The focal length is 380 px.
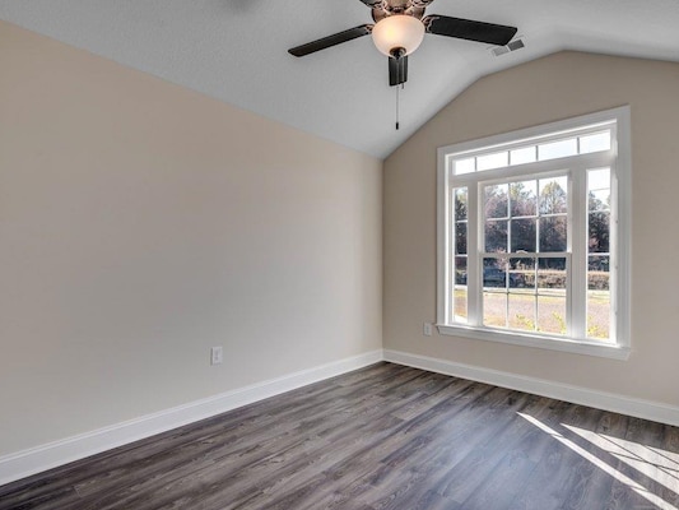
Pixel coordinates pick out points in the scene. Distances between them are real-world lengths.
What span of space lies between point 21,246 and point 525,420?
336 cm

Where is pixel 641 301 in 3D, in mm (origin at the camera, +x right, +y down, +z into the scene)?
(2240, 344, 2818)

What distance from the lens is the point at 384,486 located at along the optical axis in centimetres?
200

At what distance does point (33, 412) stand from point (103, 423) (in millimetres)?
376

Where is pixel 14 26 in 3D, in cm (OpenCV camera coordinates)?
(-172, -121, 205)

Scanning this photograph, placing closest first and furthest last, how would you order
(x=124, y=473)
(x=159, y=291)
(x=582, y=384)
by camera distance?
(x=124, y=473) → (x=159, y=291) → (x=582, y=384)

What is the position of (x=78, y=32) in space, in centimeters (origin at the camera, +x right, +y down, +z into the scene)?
(-148, -126, 219)

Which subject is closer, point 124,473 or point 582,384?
point 124,473

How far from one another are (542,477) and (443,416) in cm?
86

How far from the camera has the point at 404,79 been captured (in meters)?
2.29

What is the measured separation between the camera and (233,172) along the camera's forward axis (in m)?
3.03

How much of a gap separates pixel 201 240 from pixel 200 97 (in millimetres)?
1052

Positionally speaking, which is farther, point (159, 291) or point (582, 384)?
point (582, 384)

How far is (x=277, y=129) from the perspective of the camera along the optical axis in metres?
3.34

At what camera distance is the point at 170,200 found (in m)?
2.66

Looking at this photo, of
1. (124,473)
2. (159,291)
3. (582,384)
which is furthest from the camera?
(582,384)

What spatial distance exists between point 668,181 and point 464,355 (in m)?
2.17

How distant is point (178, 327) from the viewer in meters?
2.70

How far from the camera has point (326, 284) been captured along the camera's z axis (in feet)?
12.5

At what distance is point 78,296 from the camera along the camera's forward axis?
225 cm

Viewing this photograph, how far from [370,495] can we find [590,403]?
214cm

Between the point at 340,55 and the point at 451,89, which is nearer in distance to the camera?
the point at 340,55

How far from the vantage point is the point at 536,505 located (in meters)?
1.83
